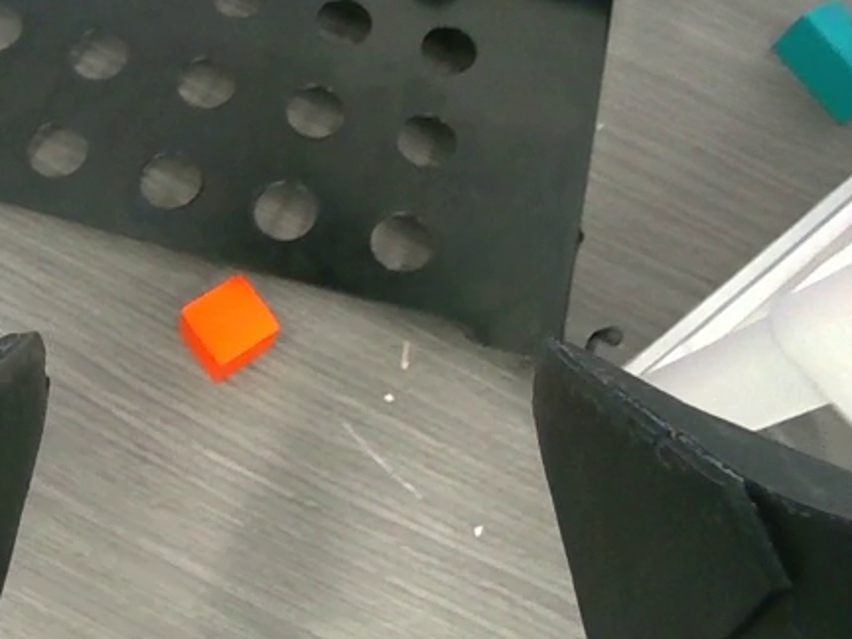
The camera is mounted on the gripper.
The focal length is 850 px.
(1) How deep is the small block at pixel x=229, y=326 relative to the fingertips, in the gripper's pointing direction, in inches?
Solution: 3.4 in
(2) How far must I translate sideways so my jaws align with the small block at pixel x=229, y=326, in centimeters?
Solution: 2.2 cm to the left
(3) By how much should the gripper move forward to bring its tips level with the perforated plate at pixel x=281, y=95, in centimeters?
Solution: 17.5 cm
